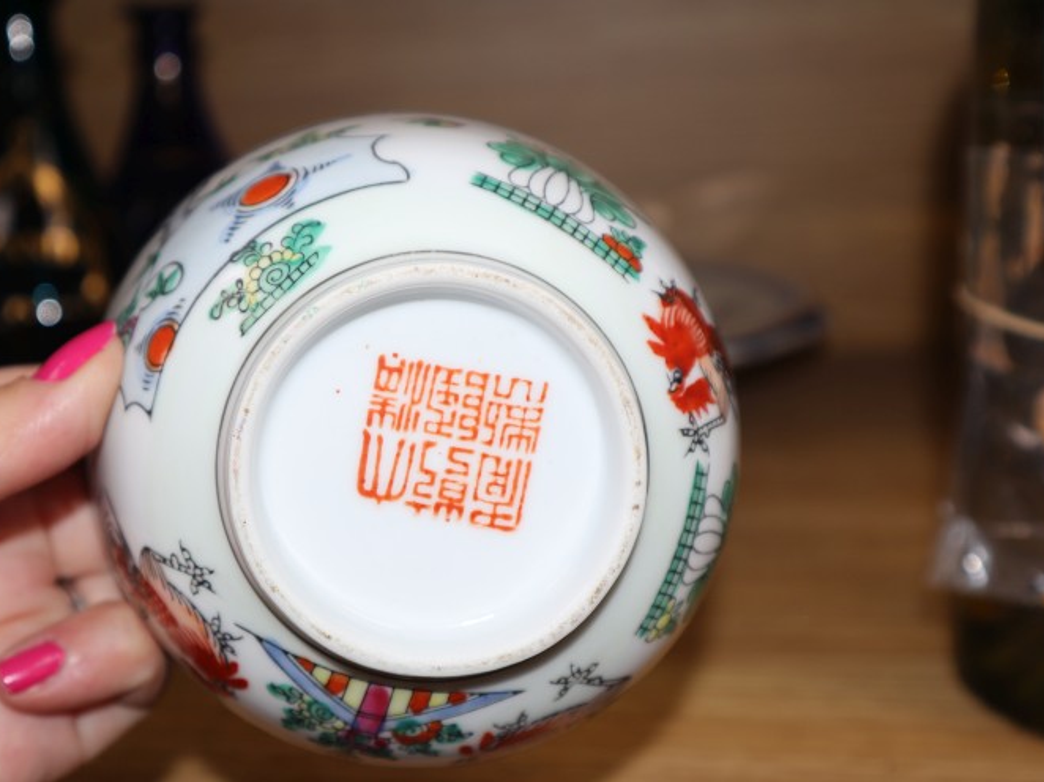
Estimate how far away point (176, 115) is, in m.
0.498
